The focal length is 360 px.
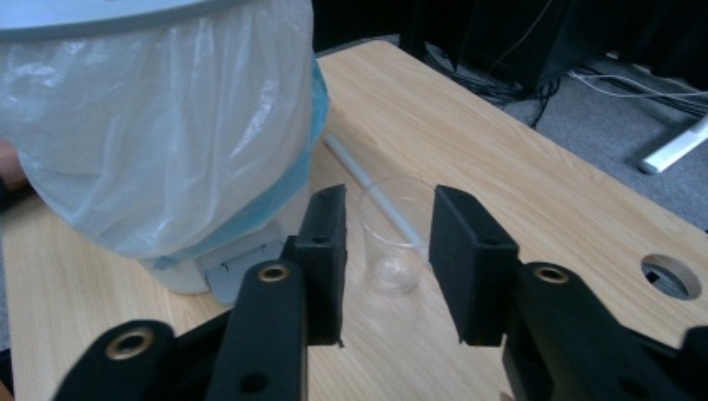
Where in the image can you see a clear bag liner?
[157, 126]

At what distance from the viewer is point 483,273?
2.99 inches

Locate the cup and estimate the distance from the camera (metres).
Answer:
[393, 251], 0.355 metres

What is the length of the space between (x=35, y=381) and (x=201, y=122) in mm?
261

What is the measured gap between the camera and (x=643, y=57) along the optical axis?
1.743 m

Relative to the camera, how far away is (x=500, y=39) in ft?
4.823

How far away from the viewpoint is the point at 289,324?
0.190ft

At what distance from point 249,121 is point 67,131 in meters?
0.081

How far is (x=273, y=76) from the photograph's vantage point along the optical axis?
0.193 m

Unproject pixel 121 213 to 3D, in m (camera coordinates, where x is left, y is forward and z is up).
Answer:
(0.128, 0.200, -0.007)

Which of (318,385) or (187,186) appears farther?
(318,385)

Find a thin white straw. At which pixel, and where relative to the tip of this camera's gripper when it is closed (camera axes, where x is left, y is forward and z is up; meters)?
(368, 179), offset (-0.009, 0.311, 0.030)

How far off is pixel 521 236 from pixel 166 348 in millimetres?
378

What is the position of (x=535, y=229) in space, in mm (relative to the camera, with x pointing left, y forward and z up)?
(-191, 380, -31)

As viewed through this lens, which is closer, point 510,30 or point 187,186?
point 187,186

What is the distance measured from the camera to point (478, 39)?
1.532 meters

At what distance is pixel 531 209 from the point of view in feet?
1.309

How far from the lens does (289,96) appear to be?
0.207 m

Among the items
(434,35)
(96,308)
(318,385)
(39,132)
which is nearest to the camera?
(39,132)
